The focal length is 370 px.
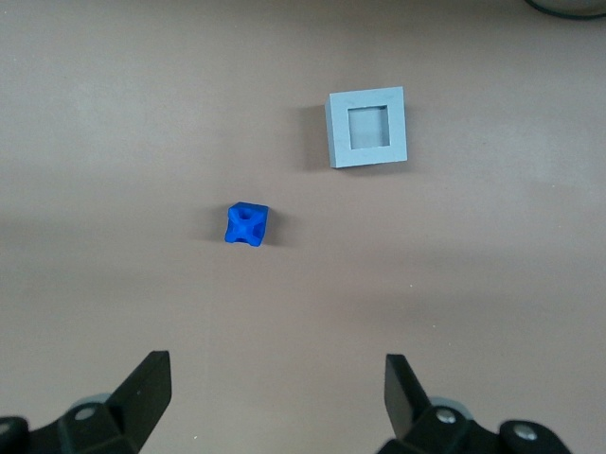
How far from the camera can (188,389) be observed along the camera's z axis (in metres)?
0.582

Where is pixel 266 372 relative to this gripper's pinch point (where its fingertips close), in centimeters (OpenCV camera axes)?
(-5.6, 17.9, 42.9)

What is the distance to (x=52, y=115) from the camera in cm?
50.4

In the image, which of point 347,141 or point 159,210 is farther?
point 159,210

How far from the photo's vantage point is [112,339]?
56.2 cm

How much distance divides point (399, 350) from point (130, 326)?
42.6 cm

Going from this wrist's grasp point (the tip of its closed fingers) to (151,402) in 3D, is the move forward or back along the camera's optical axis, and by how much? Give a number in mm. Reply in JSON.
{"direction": "back", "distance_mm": 32}

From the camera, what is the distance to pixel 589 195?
562 mm

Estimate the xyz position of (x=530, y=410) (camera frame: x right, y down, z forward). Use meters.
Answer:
(0.383, 0.313, 0.619)

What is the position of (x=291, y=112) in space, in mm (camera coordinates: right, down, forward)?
(-23, -165, 520)

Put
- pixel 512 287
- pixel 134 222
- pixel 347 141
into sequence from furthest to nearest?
pixel 512 287
pixel 134 222
pixel 347 141

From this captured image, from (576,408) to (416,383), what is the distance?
71.5 centimetres

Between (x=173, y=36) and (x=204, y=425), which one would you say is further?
(x=204, y=425)

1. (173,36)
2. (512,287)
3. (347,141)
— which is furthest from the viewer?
(512,287)

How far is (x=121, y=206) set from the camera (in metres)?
0.530

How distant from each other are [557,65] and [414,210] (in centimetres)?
29.3

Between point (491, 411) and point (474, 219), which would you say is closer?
point (474, 219)

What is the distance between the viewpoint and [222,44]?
0.500 m

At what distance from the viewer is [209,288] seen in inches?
21.92

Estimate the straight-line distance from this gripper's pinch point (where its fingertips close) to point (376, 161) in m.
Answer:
0.346

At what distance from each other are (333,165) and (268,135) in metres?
0.107

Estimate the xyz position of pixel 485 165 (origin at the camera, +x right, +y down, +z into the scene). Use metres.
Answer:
(0.268, -0.093, 0.546)

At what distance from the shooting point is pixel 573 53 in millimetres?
525

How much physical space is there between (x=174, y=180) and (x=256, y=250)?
156 mm

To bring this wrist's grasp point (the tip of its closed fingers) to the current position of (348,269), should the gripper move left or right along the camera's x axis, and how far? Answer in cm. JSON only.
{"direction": "right", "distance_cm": 7.4}

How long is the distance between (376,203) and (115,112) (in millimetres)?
396

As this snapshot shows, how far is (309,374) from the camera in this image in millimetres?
588
